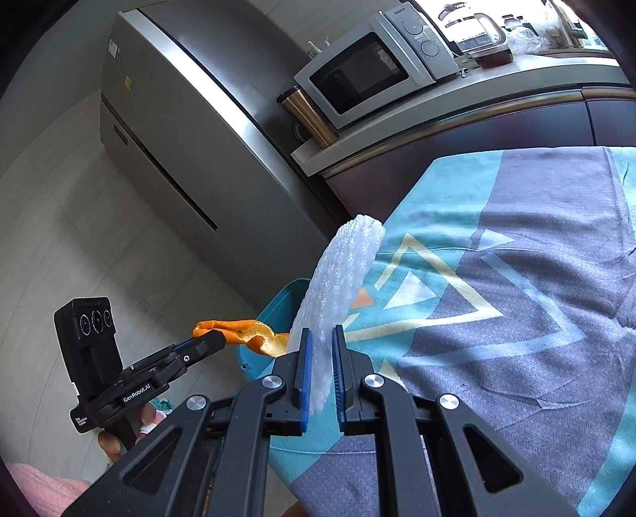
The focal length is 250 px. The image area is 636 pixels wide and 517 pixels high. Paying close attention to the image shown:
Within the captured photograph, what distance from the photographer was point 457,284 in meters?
0.173

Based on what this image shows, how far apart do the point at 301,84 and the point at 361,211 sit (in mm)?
466

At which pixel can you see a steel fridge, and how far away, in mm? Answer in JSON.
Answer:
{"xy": [178, 151], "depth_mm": 661}

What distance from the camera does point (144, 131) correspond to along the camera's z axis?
2.091 feet

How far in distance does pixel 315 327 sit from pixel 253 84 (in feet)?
2.558

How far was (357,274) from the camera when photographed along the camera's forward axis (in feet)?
0.429

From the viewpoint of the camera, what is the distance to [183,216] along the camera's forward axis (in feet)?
3.312

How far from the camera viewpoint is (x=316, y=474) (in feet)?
0.434

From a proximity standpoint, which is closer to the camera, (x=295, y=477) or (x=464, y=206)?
(x=295, y=477)

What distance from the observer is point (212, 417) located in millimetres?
62

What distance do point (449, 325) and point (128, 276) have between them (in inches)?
55.36

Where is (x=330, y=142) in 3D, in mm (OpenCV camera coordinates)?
(31, -368, 606)

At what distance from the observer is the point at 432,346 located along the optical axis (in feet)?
0.498

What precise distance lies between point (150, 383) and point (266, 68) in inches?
36.10

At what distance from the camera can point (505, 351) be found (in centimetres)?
11.3

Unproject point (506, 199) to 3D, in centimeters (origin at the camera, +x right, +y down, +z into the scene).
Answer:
(19.0, -7.7, 18.5)

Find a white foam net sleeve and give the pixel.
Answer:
(342, 278)

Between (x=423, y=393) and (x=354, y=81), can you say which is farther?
(x=354, y=81)

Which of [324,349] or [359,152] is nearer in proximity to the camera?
[324,349]
